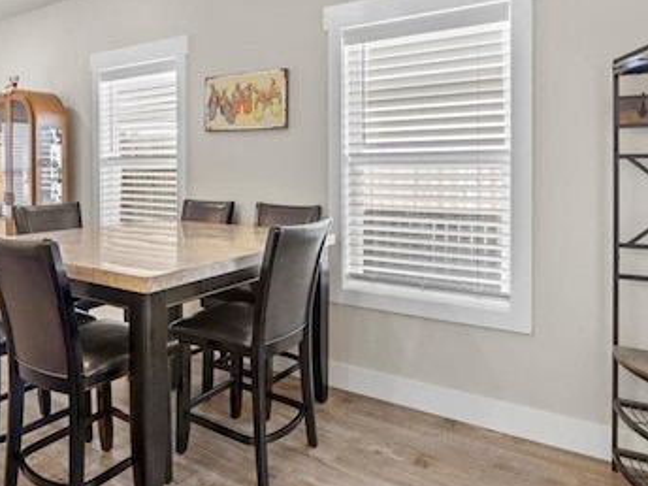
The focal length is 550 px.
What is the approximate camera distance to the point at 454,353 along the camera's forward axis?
2936 millimetres

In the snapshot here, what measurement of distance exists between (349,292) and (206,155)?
4.53 ft

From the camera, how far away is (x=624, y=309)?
255 centimetres

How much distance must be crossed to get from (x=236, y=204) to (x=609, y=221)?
82.0 inches

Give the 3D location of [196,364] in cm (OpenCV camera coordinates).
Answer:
(-84, 77, 355)

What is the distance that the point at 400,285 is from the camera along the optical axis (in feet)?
10.2

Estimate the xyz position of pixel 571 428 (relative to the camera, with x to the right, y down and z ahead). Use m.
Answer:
(1.08, 0.80, 2.69)

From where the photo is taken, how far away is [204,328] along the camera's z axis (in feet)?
7.53

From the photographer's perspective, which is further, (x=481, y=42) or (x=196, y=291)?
(x=481, y=42)

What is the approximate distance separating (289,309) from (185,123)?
2.04 metres

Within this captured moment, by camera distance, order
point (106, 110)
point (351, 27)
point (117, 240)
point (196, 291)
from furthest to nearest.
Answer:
point (106, 110) → point (351, 27) → point (117, 240) → point (196, 291)

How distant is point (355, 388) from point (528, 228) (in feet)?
4.22

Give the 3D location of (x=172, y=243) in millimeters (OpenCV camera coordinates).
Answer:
(-686, 0, 2397)

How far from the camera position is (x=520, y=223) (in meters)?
2.70

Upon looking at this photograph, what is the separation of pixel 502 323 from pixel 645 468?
748mm

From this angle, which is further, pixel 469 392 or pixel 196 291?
pixel 469 392

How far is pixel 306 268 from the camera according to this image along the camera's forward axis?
225 centimetres

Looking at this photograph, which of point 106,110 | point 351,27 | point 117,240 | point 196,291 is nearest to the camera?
point 196,291

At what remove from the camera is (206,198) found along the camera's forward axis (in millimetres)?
3700

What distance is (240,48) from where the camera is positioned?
339cm

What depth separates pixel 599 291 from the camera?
2.59 metres

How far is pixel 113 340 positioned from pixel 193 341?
34cm
